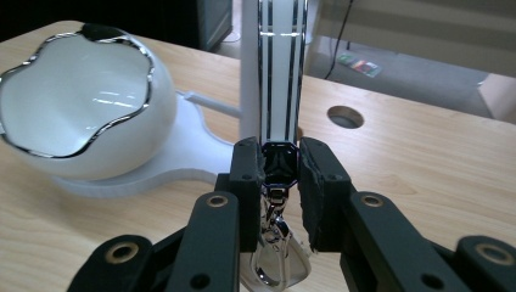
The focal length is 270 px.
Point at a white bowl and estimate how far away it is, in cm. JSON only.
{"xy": [88, 106], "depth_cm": 25.9}
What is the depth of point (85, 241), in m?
0.210
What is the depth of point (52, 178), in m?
0.250
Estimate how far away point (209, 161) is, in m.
0.263
